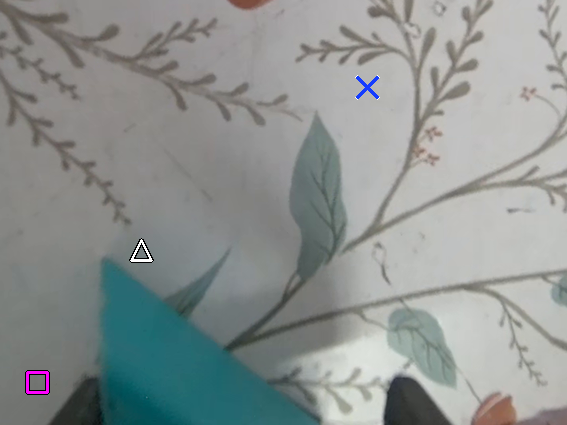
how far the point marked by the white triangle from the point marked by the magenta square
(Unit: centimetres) 2.7 centimeters
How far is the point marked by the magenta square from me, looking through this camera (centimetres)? 9.7 centimeters
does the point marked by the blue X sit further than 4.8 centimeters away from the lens yes
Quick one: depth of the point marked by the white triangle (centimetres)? 9.5 centimeters
